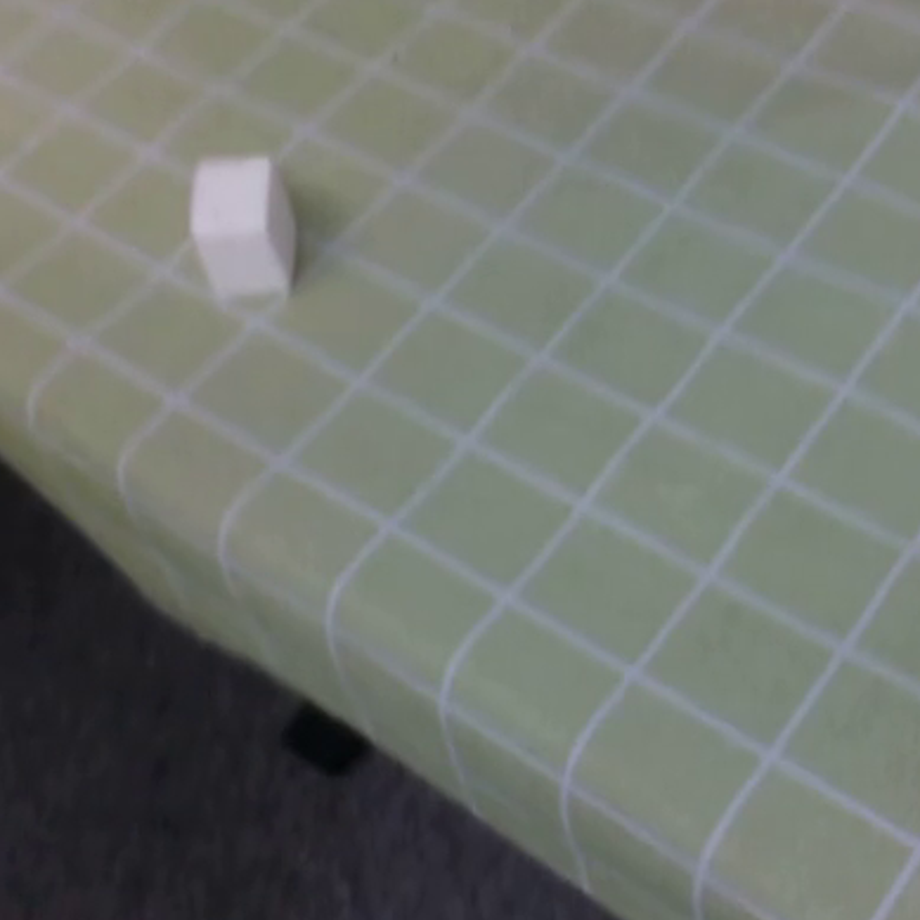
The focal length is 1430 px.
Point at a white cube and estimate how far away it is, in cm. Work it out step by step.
Position in the image: (240, 202)
Endpoints: (239, 160), (245, 295)
Size in the image = sqrt((245 - 239)**2 + (295 - 160)**2) = 135 px
True size ~ 4.6 cm
Distance from the camera = focal length * true size / size in the image = 1430 * 4.6 / 135 = 48.7 cm
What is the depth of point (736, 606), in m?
0.430
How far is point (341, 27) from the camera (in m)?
0.575
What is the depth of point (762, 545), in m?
0.439
